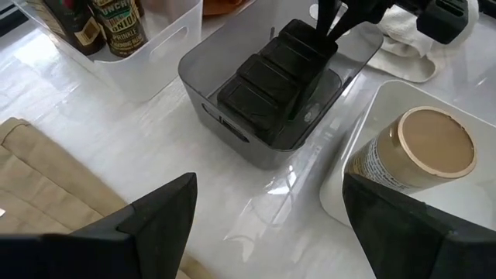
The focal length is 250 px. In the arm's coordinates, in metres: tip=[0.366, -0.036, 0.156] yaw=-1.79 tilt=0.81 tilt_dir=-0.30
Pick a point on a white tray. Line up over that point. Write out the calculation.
White tray: pixel (463, 197)
Where the gripper would land: (247, 231)
Offset right in the picture ≈ 0.250 m
Offset up in the picture ≈ 0.037 m
Picture right, in the arm's axes = (cos(yaw), sin(yaw)) = (cos(-1.79), sin(-1.79)) = (-0.217, -0.976)
Picture up, in the arm's axes = (-sin(yaw), cos(yaw)) = (0.976, -0.217)
Move = offset right × picture right + offset up × picture up = 0.250 × (-0.217, -0.976) + 0.037 × (0.976, -0.217) = (-0.018, -0.252) m
Goal = tip + move = (0.366, -0.036) + (-0.018, -0.252) = (0.348, -0.288) m
Distance to move = √((-0.018)² + (-0.252)²) = 0.253 m
Lined up to begin with (within 0.02 m)? 0.253 ≥ 0.02, so no
